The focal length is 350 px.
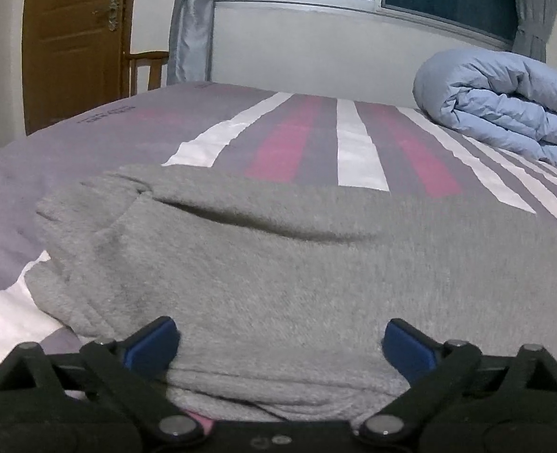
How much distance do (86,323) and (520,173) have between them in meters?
0.649

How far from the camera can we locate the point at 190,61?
1492mm

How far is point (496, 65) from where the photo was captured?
2.284 ft

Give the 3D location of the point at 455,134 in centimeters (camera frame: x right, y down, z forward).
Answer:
(42.9, -22.8, 75.9)

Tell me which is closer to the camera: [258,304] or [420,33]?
[258,304]

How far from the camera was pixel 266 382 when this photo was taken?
128 mm

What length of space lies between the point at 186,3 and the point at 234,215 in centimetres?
161.9

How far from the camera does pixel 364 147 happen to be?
1.665 ft

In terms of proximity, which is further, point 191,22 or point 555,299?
point 191,22

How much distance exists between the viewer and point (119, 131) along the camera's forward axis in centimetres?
50.8

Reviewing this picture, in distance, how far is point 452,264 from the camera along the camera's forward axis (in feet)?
0.735

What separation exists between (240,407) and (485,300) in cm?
16.3

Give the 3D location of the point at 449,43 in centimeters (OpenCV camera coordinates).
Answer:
(86.5, -95.1, 147.1)

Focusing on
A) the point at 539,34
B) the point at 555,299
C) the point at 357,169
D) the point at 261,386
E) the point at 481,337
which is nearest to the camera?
the point at 261,386

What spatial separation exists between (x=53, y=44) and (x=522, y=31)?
2573 millimetres

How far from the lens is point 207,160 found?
1.324 feet

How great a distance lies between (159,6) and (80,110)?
0.729 meters

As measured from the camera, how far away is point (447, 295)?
0.634ft

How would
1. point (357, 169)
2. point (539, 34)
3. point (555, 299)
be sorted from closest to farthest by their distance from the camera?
point (555, 299) → point (357, 169) → point (539, 34)

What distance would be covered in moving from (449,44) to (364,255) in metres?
1.777

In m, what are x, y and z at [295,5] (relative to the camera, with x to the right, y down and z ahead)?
(0.079, -1.092, 1.492)

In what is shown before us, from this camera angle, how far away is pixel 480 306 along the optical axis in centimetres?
18.6

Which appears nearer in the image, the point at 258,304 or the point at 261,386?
the point at 261,386
